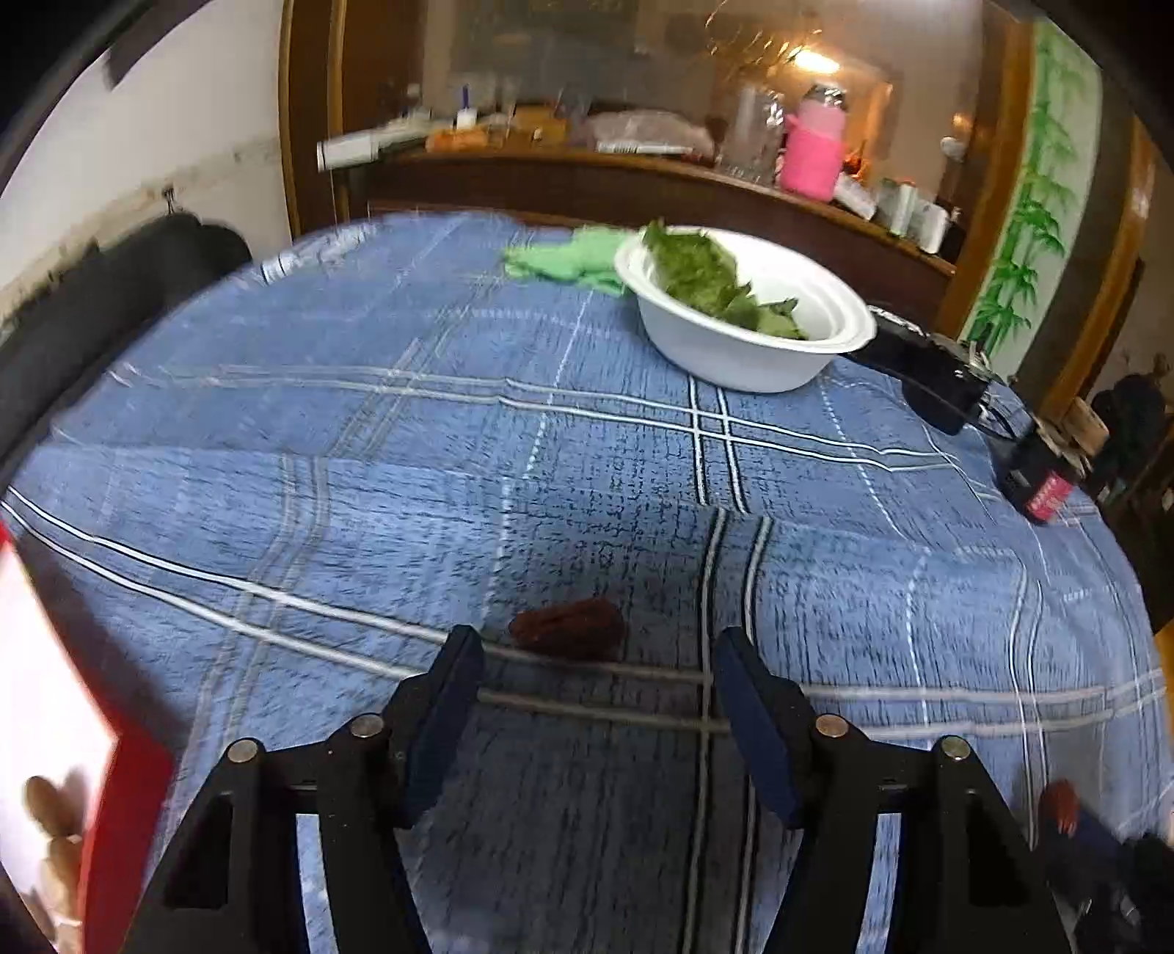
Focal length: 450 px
Query: wondering how long the dark brown date near x=588, y=627 is
[centimetres] No need to be exact. Digits only.
Result: 3
Query: Compute the depth of the dark brown date near x=588, y=627 in camera coordinates. [centimetres] No need to be exact. Digits only.
Result: 12
Query: Next, the distance between the green cloth near x=585, y=260 and the dark brown date near x=588, y=627. [centimetres] No need to be exact. Digits only.
Result: 30
Query: Let me know the depth of the green cloth. [centimetres] No need to be exact. Digits only.
Result: 31
